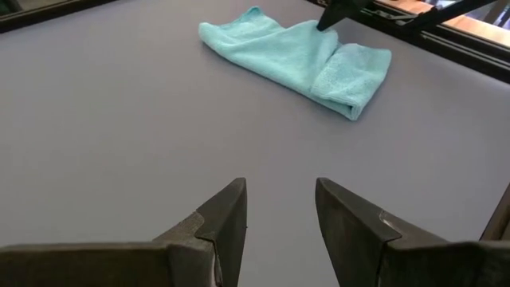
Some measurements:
[request] If the end effector should aim straight at the towel located at (303, 59), what in-plane move is needed? (Unit: millimeters)
[reply] right by 61, up by 45
[request] How far is it, along the gripper's heading, from the fingertips to the towel located at (303, 59)? (Unit: millimeters) Leave out the unit.
[reply] 333
